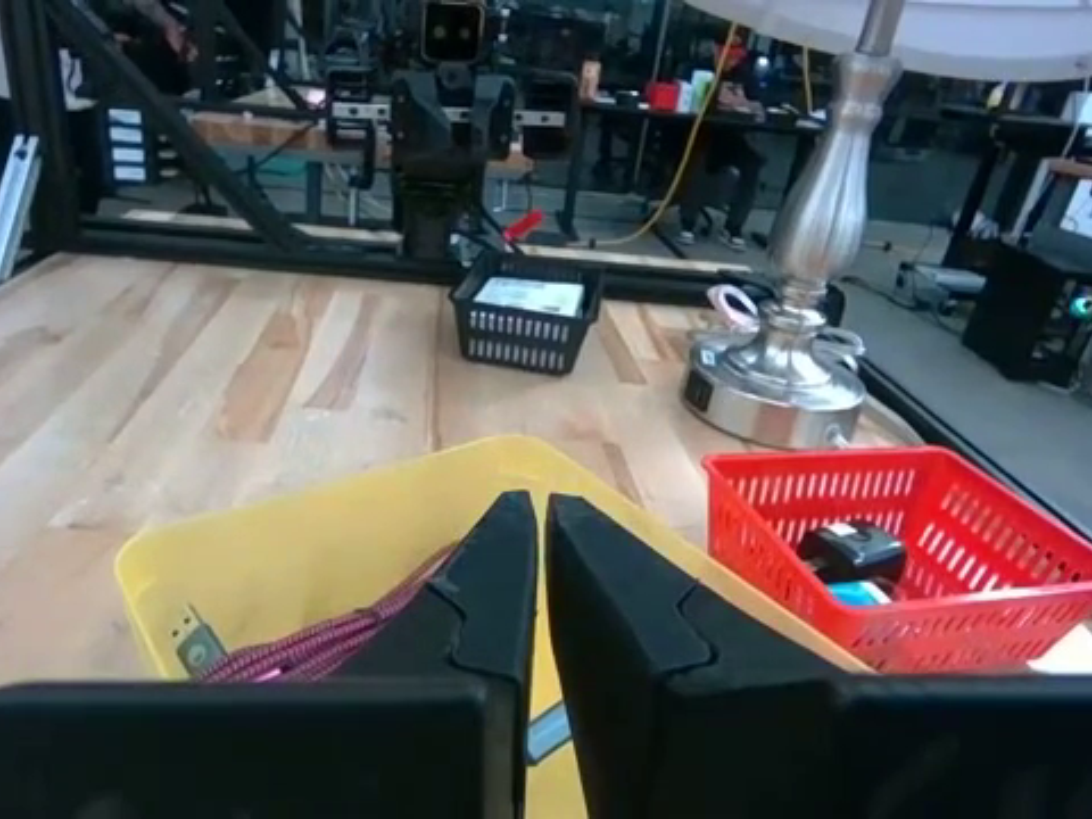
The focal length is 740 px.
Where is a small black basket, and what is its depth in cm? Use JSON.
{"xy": [510, 337], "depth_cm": 56.8}
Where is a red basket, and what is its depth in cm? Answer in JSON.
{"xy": [792, 490], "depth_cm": 38.7}
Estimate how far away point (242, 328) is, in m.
0.596
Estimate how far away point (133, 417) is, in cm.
45.5
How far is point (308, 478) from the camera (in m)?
0.419
